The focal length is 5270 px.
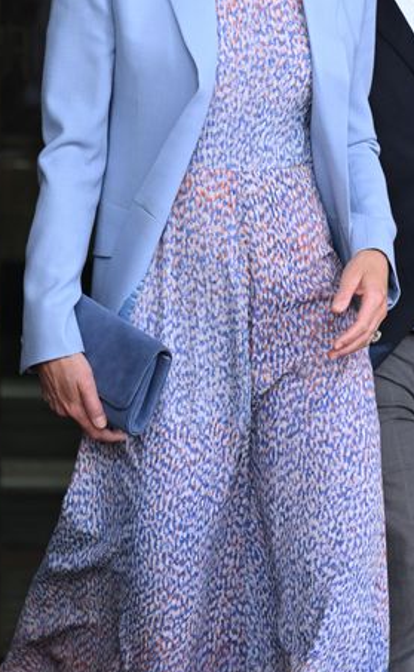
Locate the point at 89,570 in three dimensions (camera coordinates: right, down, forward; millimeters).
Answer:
(-180, 359, 8079)

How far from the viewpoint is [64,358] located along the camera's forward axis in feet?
25.9

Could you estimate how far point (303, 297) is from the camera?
309 inches

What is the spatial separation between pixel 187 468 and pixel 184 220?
1.23 ft

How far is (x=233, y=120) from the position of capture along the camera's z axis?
310 inches

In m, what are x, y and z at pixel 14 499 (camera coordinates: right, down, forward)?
(-0.48, 0.41, 13.14)

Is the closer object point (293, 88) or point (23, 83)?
point (293, 88)

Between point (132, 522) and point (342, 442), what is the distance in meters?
0.35

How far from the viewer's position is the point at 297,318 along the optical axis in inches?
309

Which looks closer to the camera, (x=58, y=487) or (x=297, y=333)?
(x=297, y=333)

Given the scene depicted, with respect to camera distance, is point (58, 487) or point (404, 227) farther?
point (58, 487)

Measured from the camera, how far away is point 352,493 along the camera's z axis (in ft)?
25.5

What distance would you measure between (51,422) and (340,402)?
16.9 feet

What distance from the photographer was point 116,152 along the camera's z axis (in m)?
8.01

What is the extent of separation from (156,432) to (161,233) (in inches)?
11.8

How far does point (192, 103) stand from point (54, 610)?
0.90 m

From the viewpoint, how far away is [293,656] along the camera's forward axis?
7.81 meters

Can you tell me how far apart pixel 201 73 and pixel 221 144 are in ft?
0.49

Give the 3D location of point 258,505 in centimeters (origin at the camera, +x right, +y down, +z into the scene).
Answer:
(8, 25, 794)

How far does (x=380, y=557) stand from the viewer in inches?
309

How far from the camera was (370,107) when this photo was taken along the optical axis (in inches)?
336
